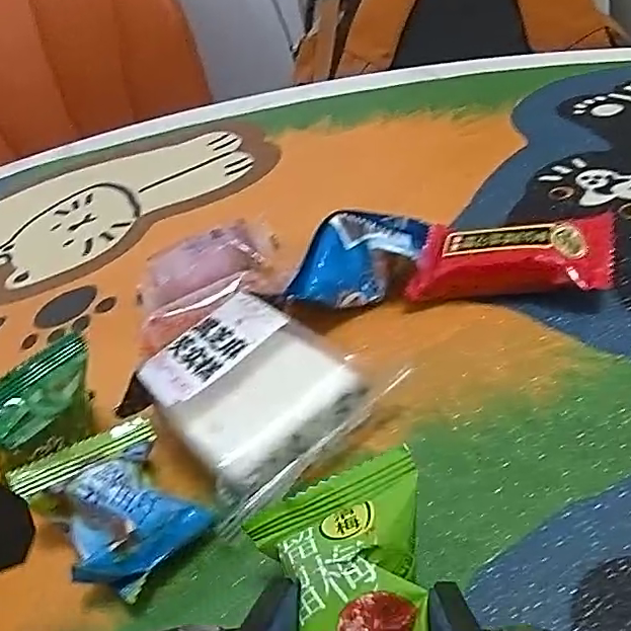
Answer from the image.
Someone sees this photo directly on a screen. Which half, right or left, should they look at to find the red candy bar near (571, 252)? right
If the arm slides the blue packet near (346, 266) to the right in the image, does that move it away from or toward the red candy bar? toward
